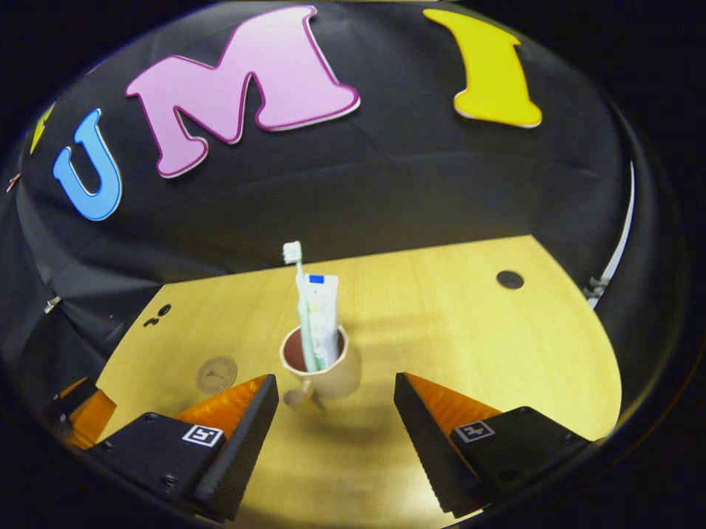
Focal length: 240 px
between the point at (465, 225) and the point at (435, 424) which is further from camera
point at (465, 225)
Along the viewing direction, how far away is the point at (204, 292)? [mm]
570
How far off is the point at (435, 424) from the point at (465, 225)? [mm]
463
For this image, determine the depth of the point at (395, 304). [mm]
412
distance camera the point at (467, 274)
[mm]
433
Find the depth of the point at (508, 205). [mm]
398
